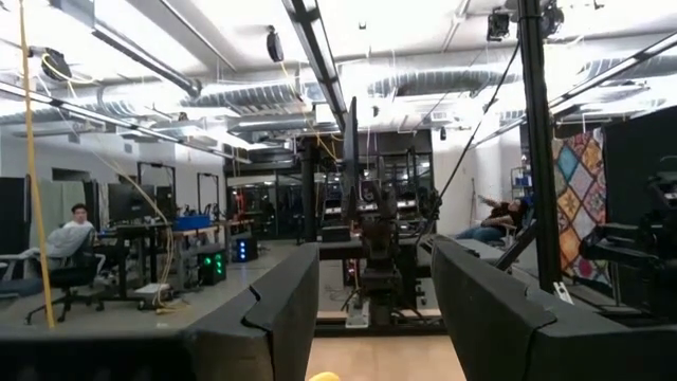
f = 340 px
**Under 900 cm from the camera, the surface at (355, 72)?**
yes

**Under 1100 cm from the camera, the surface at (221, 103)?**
yes

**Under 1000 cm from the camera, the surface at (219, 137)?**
yes

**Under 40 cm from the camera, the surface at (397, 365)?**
no

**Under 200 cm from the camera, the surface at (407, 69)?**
no

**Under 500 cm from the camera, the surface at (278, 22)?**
yes

